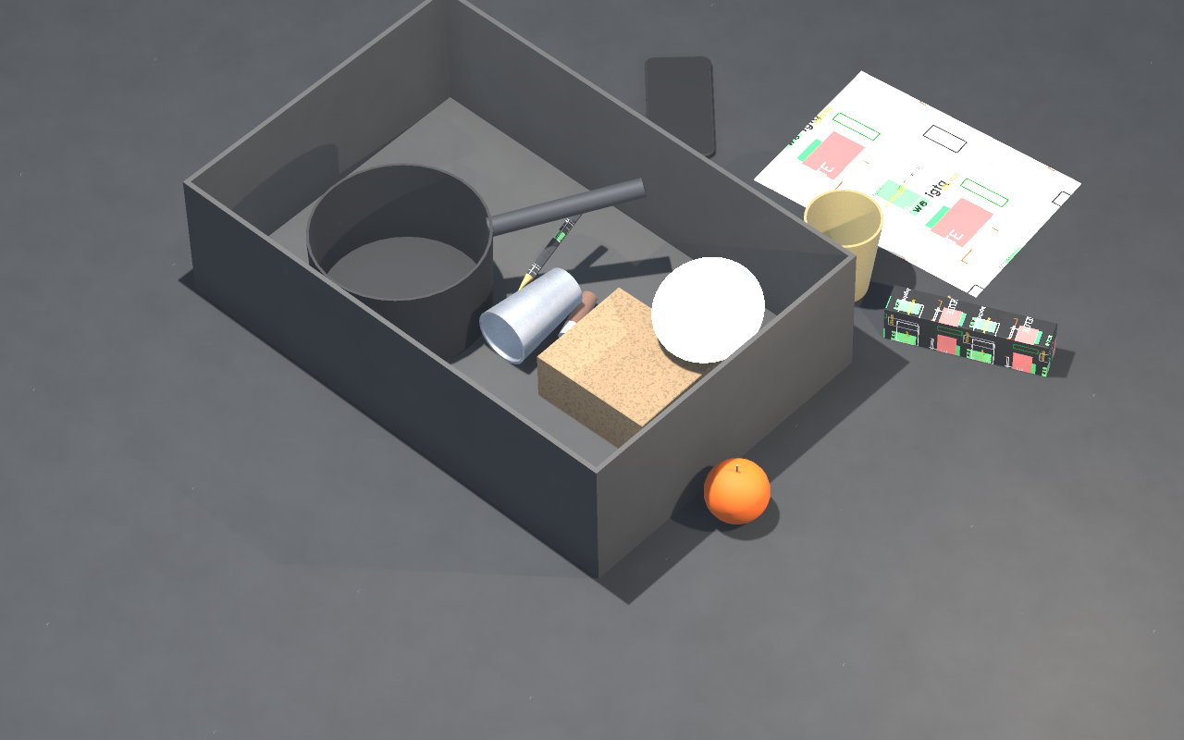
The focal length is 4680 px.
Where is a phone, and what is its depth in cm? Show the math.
Location: (682, 99)
Edge pixels: (647, 109), (712, 106)
Span in pixels = √((712 − 647)² + (109 − 106)²) = 65 px
Real span ≈ 7.4 cm
Distance = focal length × real span / span in pixels = 4680 × 7.4 / 65 = 532.8 cm
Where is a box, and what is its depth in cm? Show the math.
Location: (969, 330)
Edge pixels: (884, 310), (1054, 350)
Span in pixels = √((1054 − 884)² + (350 − 310)²) = 175 px
Real span ≈ 18.7 cm
Distance = focal length × real span / span in pixels = 4680 × 18.7 / 175 = 500.1 cm
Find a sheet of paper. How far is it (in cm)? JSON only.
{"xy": [923, 181], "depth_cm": 520.0}
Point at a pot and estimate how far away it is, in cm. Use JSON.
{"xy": [426, 246], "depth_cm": 513.8}
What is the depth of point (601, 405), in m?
4.920
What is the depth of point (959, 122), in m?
5.259
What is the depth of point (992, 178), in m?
5.202
